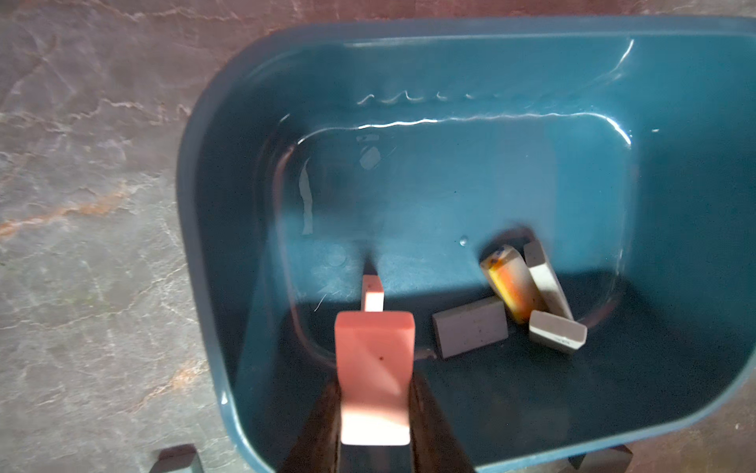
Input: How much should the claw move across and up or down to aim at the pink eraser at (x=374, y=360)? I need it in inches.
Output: 0.0 to the left, 0.7 up
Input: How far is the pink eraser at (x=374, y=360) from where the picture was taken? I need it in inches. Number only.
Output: 3.3
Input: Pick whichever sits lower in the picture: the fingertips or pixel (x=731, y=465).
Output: pixel (x=731, y=465)
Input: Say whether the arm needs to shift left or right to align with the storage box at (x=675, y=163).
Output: right
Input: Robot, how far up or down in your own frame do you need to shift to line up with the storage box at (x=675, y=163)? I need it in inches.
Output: 2.2 up
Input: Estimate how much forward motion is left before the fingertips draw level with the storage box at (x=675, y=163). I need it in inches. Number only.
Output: 3.4
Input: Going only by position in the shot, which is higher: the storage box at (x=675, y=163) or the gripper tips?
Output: the storage box at (x=675, y=163)
